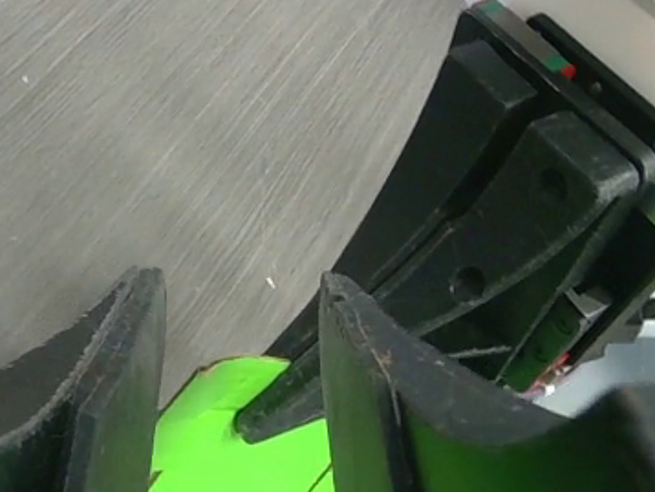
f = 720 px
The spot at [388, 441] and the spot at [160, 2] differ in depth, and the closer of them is the spot at [388, 441].
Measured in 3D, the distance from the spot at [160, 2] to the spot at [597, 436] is 46 centimeters.
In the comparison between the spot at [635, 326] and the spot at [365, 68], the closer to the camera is the spot at [635, 326].
